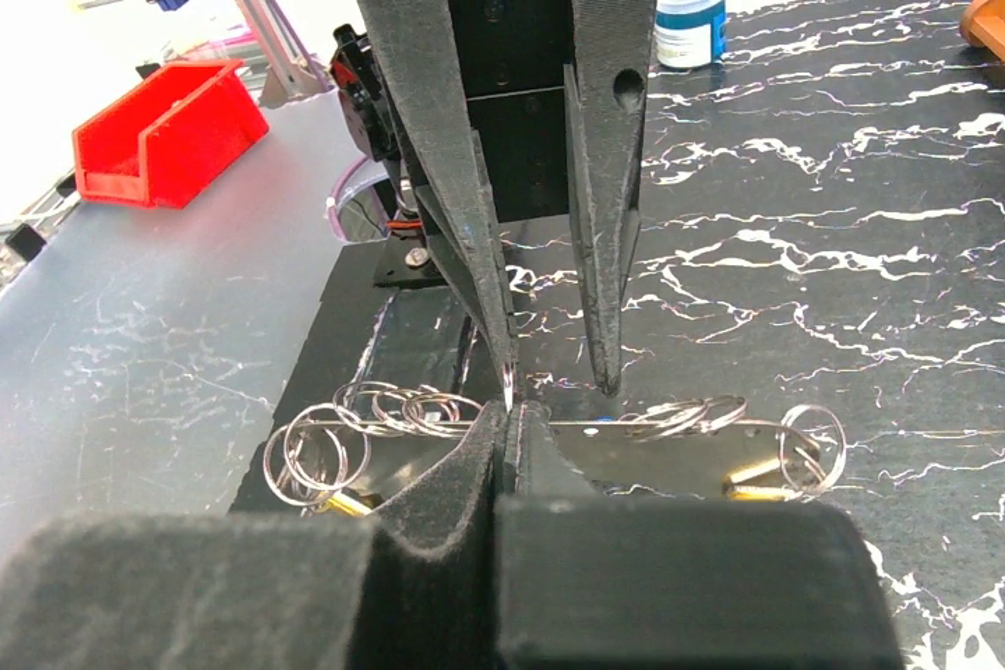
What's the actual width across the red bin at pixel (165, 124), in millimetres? roughly 199 millimetres
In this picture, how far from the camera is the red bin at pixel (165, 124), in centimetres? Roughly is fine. It's 57 centimetres away.
